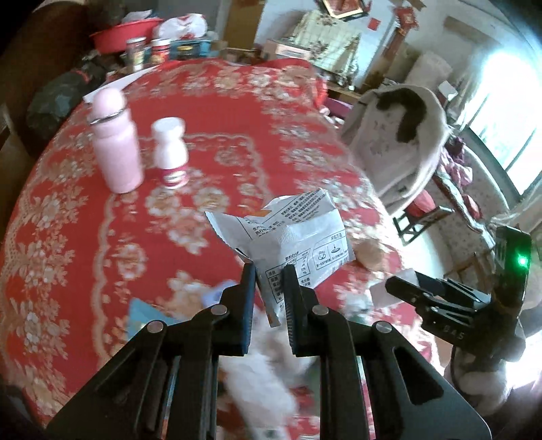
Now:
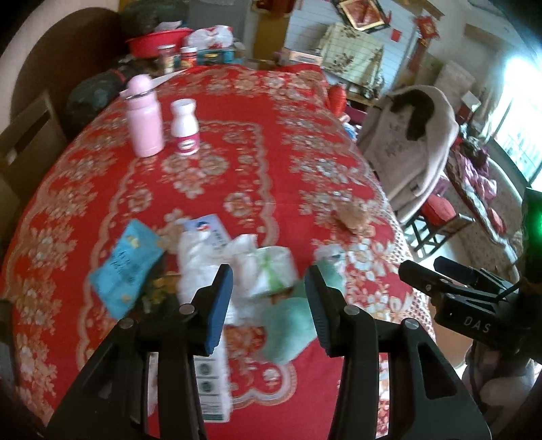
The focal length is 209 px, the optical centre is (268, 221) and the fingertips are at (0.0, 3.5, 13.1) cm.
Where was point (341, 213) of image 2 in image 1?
[357, 251]
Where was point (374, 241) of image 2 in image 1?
[386, 274]
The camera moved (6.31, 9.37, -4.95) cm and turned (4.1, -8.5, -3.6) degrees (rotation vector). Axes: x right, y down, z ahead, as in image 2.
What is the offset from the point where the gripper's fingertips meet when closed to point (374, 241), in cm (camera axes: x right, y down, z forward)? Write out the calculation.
Match in image 1: (386, 274)
Lens distortion: too large to triangulate
Depth by eye ≈ 32.6 cm
Right of the camera ≈ 18.2 cm
Down from the camera ≈ 3.5 cm
From the fingertips = (right, down, depth) - fingertips = (18.2, 3.5, 32.6) - (0.0, 3.5, 13.1) = (18.2, 0.0, 19.5) cm
Would closing now pinch that exact spot? no
